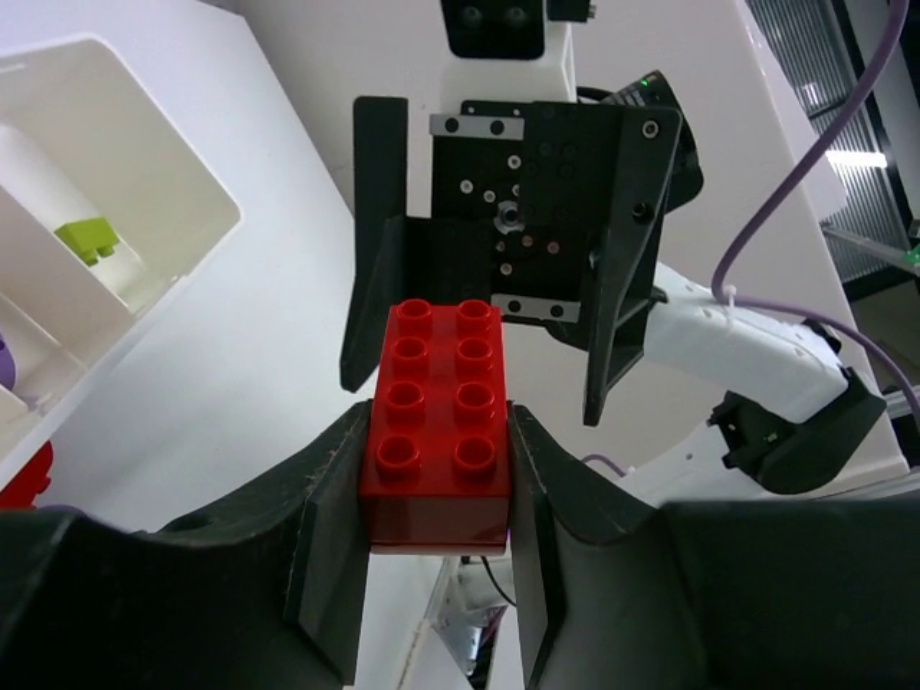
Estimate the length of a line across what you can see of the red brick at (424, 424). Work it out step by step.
Real size ~ 3.1 cm
Endpoints: (369, 424), (507, 426)
Apparent size = sqrt((507 - 369)**2 + (426 - 424)**2) = 138 px
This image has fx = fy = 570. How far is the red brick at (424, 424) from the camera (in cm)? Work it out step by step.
Distance = focal length * real size / apparent size = 570 * 3.1 / 138 = 12.8 cm
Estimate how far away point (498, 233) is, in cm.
26.1
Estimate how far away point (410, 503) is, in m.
0.12
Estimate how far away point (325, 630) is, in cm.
8.8
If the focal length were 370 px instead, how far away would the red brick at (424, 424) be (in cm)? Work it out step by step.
Distance = focal length * real size / apparent size = 370 * 3.1 / 138 = 8.3 cm
